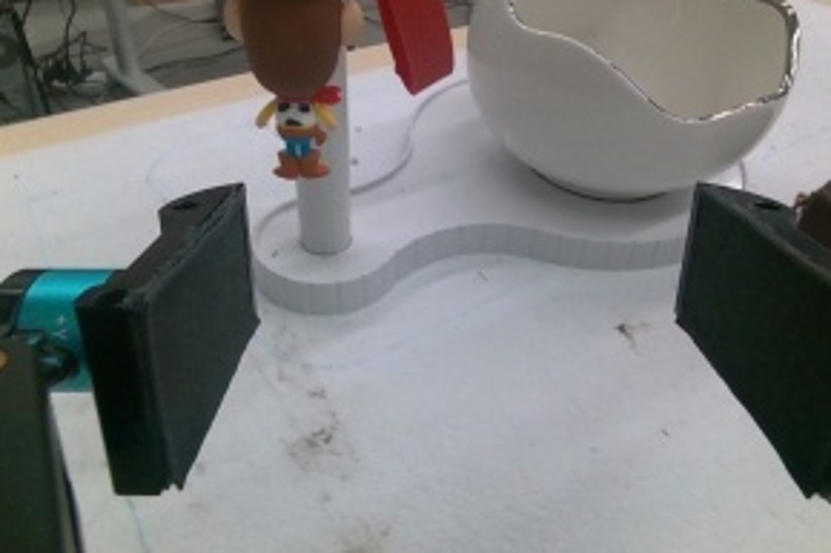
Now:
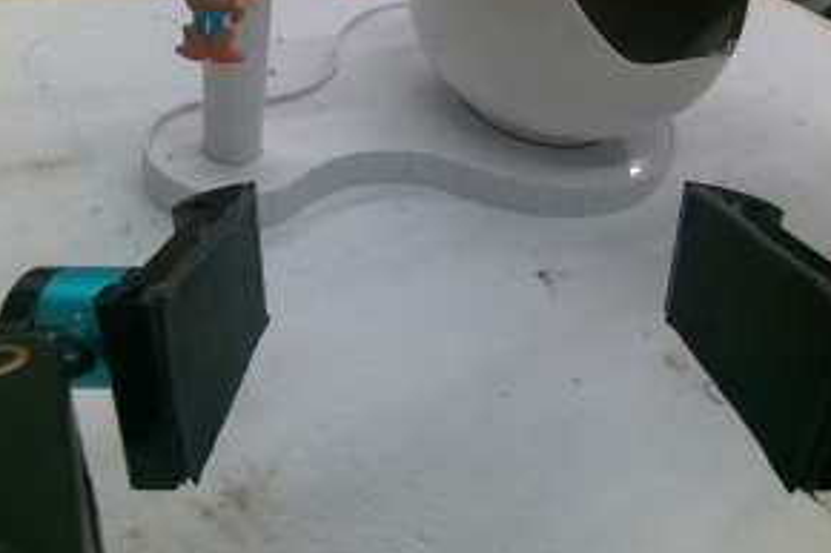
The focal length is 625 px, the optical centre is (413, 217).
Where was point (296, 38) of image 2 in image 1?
[373, 126]
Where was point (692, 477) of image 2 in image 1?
[791, 522]
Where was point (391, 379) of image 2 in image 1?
[484, 441]
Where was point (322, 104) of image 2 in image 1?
[401, 188]
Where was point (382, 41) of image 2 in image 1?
[451, 119]
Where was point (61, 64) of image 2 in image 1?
[178, 178]
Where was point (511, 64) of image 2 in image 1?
[569, 135]
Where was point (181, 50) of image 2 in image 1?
[278, 171]
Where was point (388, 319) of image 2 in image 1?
[477, 384]
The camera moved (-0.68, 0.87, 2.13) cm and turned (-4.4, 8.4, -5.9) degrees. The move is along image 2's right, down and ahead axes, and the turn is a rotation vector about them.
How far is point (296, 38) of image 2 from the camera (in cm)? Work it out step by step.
Match in image 1: (373, 126)
Lens distortion: small
With the camera's turn undone = (373, 126) rotated by (4.4, -8.4, 5.9) degrees = (291, 65)
Parallax in y = 65 − 38 = 27 px
Pixels from centre = 65 − 217 = -152 px
Depth = (focal length × move down − pixels from centre × move ahead) / parallax = (625 × 0.87 − (-152) × 2.13) / 27 = (543.75 − (-323.76)) / 27 = 867.51 / 27 = 32.1 cm
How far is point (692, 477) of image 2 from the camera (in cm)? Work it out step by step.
Match in image 1: (791, 522)
Lens distortion: small
With the camera's turn undone = (791, 522) rotated by (4.4, -8.4, 5.9) degrees = (639, 475)
Parallax in x = 639 − 692 = -53 px
Pixels from centre = 639 − 413 = 226 px
Depth = (focal length × move right − pixels from centre × move ahead) / parallax = (625 × (-0.68) − 226 × 2.13) / (-53) = (-425 − 481.38) / (-53) = -906.38 / (-53) = 17.1 cm
